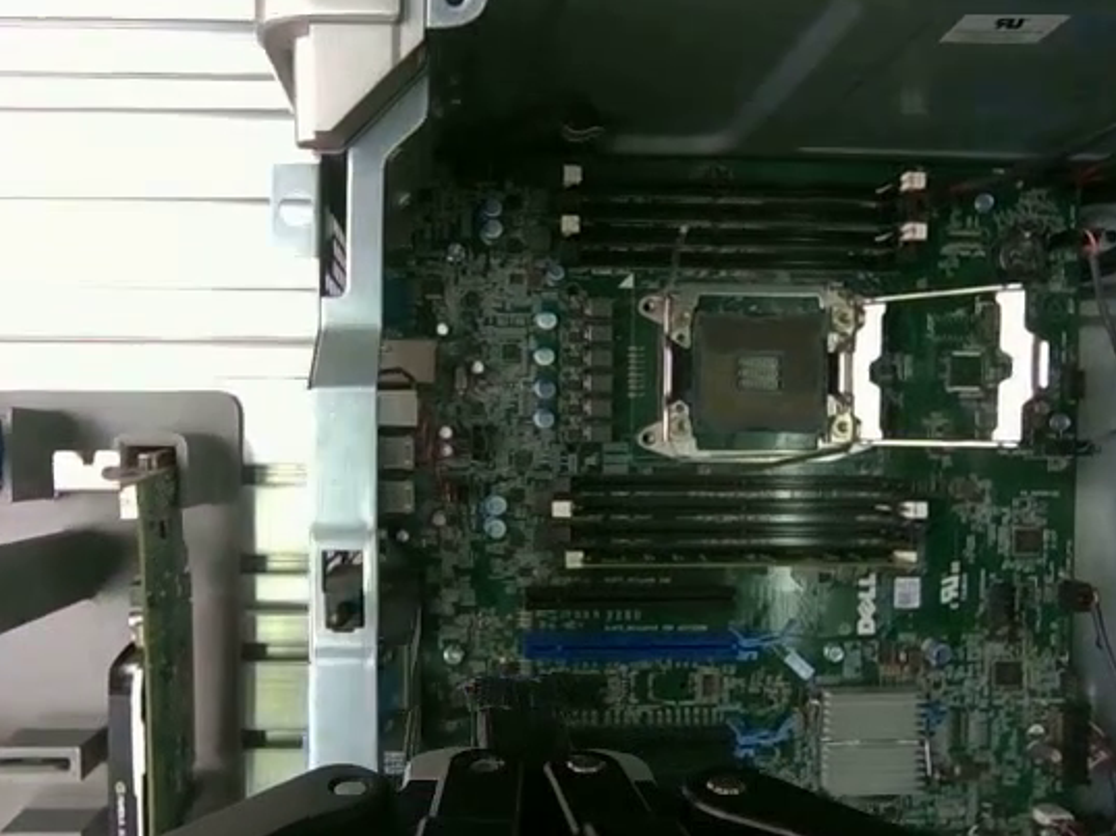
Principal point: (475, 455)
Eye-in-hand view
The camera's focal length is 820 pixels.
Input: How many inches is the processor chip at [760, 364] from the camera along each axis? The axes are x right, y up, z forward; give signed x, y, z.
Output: [4.8, 1.5, 13.7]
